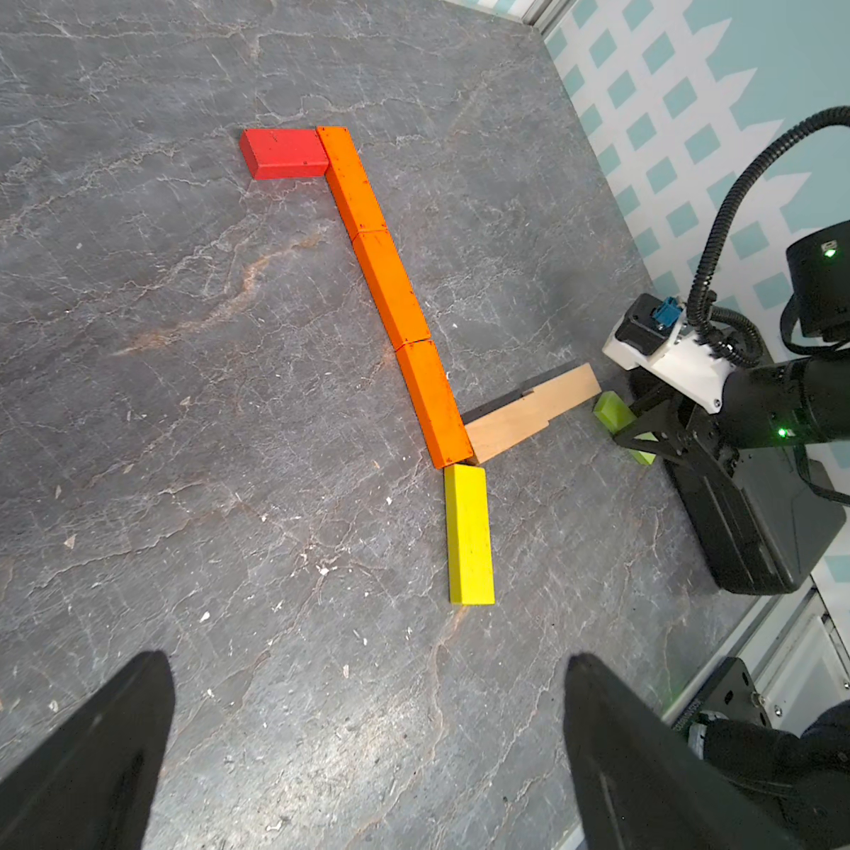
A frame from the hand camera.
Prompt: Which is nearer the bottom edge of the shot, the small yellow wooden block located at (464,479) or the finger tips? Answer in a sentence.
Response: The finger tips are nearer the bottom of the shot than the small yellow wooden block located at (464,479).

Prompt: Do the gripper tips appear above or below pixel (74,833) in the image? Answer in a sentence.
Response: In the image, the gripper tips are above pixel (74,833).

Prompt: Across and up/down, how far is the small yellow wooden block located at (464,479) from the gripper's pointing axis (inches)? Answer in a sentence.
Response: Shift 2.9 inches right and 4.2 inches down.

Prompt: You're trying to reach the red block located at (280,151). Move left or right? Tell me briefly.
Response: My answer: left.

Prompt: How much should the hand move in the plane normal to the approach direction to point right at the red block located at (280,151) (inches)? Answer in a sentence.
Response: Move 2.4 inches left and 3.6 inches up.

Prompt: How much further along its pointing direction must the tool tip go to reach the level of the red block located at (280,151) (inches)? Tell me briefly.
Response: The red block located at (280,151): 13.0 inches.

